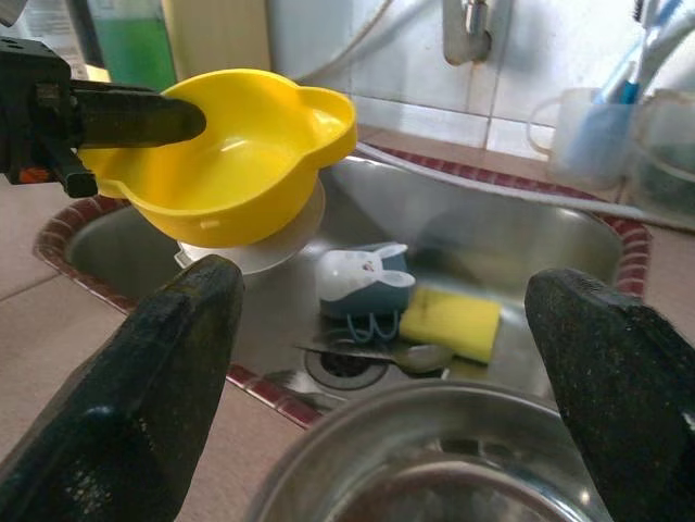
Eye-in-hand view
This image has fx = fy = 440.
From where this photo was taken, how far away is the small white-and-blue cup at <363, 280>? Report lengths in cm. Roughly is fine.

46 cm

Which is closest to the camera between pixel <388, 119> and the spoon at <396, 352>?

the spoon at <396, 352>

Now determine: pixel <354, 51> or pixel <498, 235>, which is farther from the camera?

pixel <354, 51>

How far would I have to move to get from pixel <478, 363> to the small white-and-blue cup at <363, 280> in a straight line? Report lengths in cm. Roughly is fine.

14 cm

